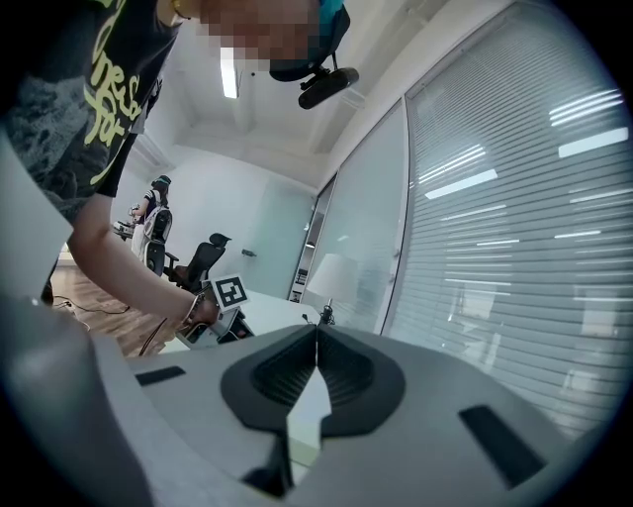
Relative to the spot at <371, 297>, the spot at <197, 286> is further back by 3 feet.
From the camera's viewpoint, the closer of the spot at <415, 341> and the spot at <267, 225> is the spot at <415, 341>.
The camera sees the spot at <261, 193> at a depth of 7 feet.
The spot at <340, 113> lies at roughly 5 feet from the camera.
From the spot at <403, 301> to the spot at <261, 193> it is 8 feet.
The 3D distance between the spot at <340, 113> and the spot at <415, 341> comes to 8 feet.
